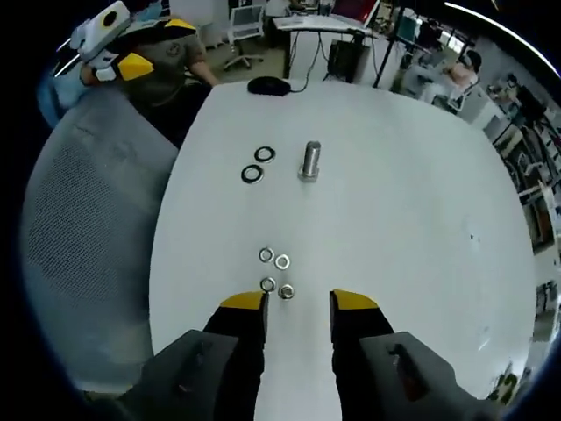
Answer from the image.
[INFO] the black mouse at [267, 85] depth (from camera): 0.369 metres
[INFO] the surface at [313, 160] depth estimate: 0.243 metres
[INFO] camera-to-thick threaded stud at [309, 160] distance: 0.245 metres
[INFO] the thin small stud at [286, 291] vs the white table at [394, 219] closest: the thin small stud
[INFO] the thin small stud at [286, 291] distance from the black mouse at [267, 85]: 0.431 metres
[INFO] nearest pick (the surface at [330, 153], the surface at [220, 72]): the surface at [330, 153]
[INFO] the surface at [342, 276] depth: 0.221 metres
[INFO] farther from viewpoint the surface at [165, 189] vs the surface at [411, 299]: the surface at [165, 189]
